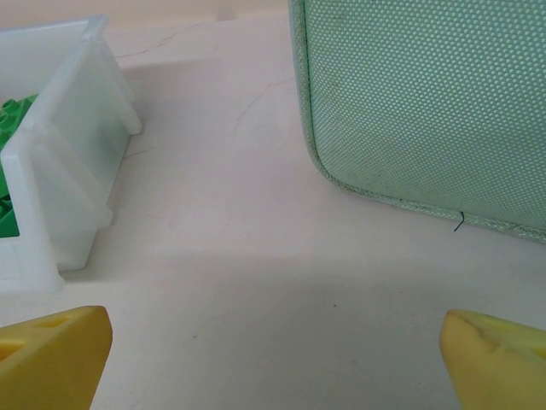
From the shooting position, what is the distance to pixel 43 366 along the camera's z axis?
0.07 metres

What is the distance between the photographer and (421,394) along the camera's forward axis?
13.5cm

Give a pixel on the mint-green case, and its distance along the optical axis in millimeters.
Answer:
(426, 94), 131 millimeters

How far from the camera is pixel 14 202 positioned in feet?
0.49

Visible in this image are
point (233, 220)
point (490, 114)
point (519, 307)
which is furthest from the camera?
point (233, 220)

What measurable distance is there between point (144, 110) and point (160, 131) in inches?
1.51

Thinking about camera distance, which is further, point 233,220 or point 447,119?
point 233,220

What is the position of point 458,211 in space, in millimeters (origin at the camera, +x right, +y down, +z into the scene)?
(97, 3, 173)

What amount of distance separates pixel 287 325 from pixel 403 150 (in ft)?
0.32

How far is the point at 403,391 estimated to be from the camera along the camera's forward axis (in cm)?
13.6

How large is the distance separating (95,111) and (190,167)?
0.07 meters

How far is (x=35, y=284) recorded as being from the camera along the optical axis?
0.16 meters

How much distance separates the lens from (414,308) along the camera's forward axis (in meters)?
0.16

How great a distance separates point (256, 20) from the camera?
0.38 meters

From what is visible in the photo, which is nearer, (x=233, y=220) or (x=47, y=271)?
(x=47, y=271)

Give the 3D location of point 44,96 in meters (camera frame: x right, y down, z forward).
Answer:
(-0.119, -0.057, 0.175)

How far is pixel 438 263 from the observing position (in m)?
0.17
